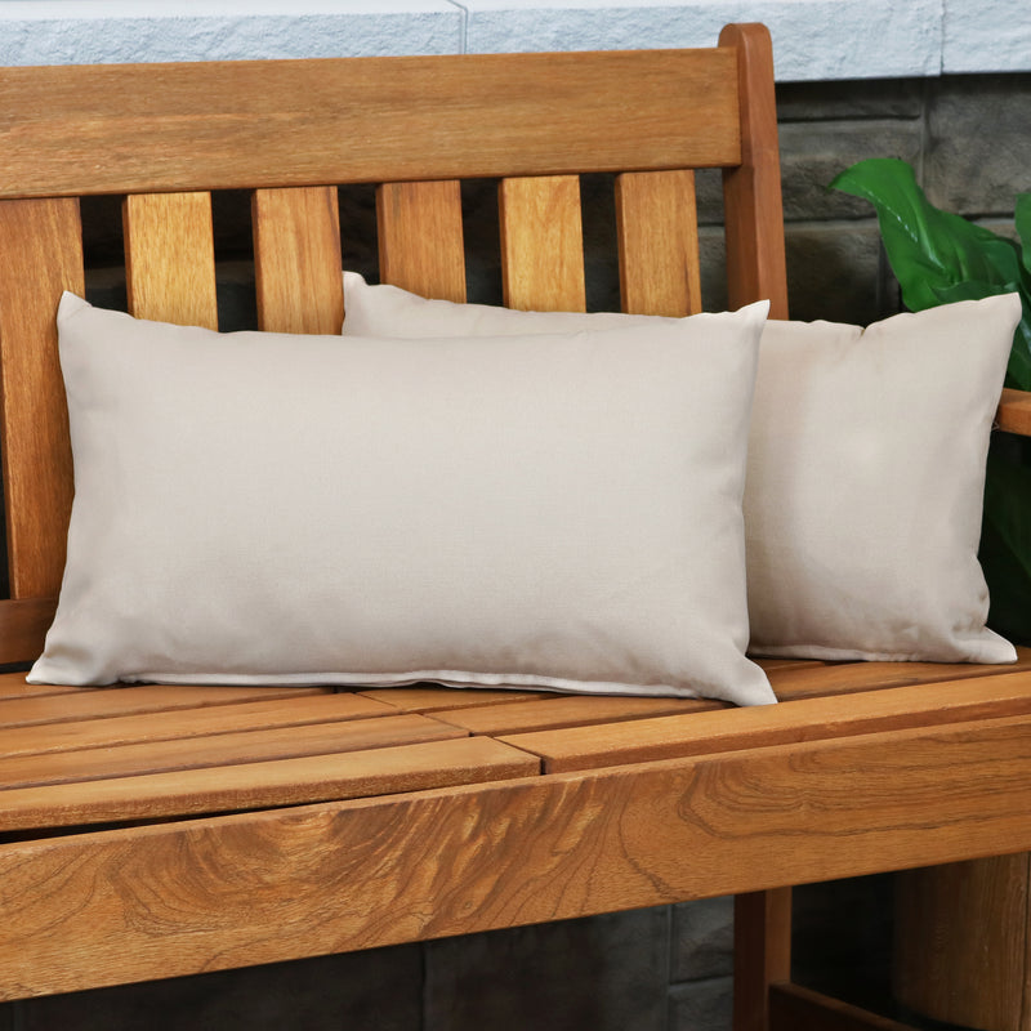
distance the green plant leaf located at (928, 235) to the beige lumbar pillow located at (406, 507):
0.5 m
length of the beige lumbar pillow located at (406, 507):
0.5 m
